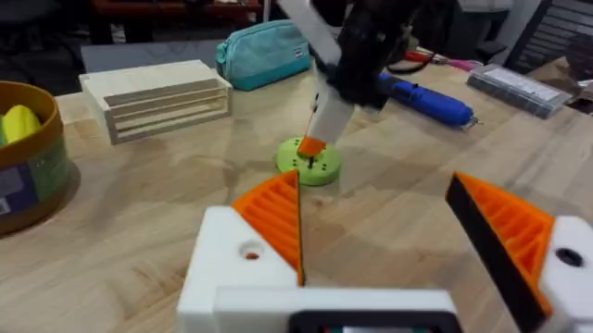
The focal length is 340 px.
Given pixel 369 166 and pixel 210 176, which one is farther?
pixel 369 166

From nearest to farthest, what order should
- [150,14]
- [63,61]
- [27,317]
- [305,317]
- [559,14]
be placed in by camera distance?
[305,317] < [27,317] < [150,14] < [559,14] < [63,61]

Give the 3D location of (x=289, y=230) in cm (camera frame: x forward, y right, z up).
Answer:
(14.4, -0.2, -2.6)

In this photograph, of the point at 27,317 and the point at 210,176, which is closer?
the point at 27,317

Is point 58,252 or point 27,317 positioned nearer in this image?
point 27,317

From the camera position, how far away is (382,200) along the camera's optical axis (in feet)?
1.435

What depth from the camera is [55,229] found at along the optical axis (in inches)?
13.00

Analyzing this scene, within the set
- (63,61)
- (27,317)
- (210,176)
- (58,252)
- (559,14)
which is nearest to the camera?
(27,317)

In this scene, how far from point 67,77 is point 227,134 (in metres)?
2.411

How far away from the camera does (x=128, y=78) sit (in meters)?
0.489

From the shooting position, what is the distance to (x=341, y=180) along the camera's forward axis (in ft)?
1.497

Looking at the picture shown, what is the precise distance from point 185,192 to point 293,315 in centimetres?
32.7

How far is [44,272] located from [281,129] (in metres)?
0.351

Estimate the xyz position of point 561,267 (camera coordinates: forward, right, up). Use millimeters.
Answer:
(132, 105, -38)

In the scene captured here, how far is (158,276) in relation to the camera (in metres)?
0.308

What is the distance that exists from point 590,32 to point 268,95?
1.965 metres

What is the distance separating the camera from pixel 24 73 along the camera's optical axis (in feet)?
6.884

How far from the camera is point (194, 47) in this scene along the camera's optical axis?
1515 millimetres

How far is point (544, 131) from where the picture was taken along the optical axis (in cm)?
67.5

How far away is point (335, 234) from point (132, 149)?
28.6cm

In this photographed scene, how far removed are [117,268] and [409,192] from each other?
356 mm

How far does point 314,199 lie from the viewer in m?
0.420

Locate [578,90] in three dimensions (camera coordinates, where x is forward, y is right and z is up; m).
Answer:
(1.327, 1.121, 0.314)
